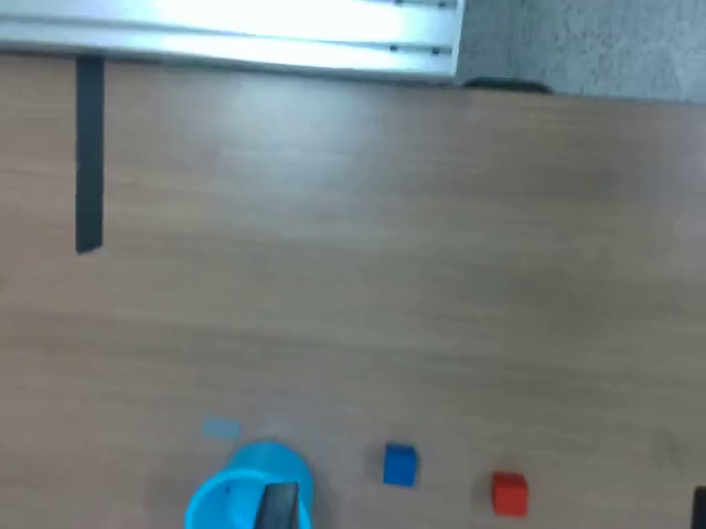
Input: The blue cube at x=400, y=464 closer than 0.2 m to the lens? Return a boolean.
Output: False
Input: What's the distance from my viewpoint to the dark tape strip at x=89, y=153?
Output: About 0.564 m
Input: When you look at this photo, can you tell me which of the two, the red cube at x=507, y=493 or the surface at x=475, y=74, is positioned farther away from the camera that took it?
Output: The surface at x=475, y=74
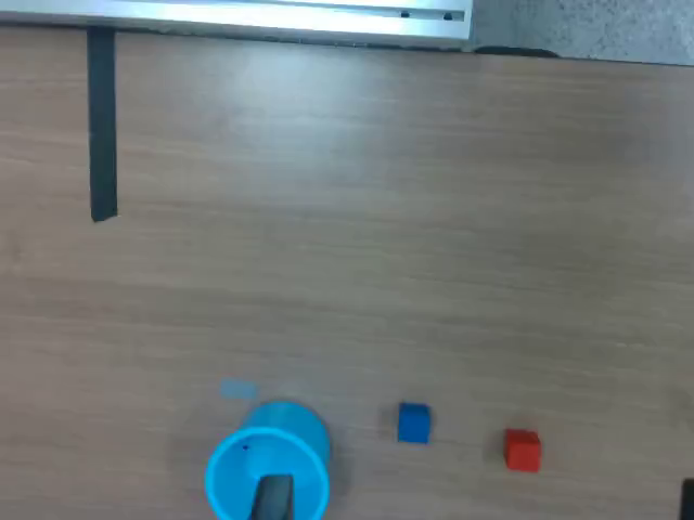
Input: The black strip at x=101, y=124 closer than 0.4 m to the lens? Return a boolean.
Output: False
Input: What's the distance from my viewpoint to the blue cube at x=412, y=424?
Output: About 0.557 m
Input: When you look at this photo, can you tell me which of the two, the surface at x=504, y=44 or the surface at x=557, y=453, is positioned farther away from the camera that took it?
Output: The surface at x=504, y=44
